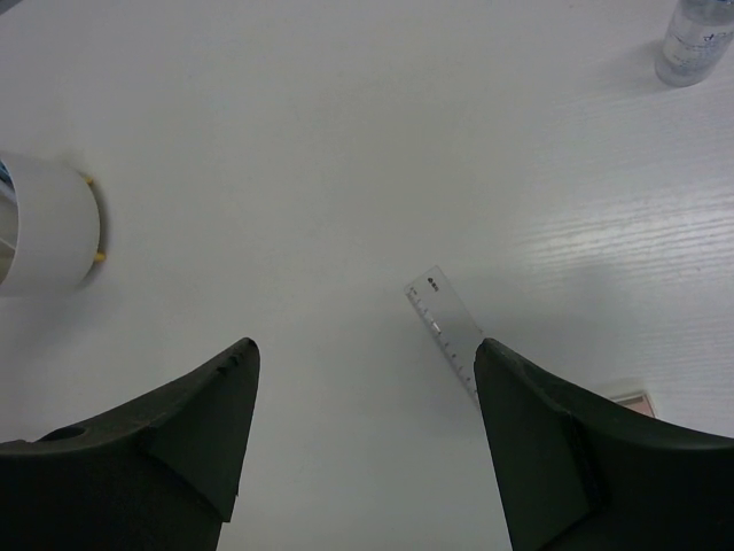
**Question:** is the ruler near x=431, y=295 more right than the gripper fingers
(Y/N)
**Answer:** Y

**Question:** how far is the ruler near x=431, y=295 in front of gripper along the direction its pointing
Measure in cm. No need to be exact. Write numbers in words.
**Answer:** fourteen centimetres

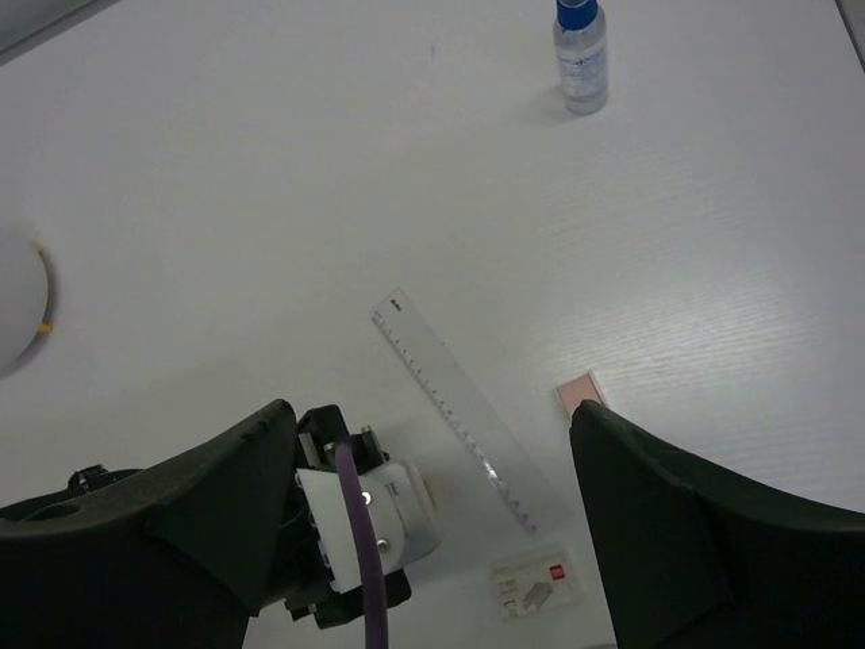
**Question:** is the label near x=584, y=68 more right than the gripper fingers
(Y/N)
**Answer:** Y

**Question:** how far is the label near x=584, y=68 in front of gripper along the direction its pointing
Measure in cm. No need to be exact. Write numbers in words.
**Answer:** twenty-six centimetres

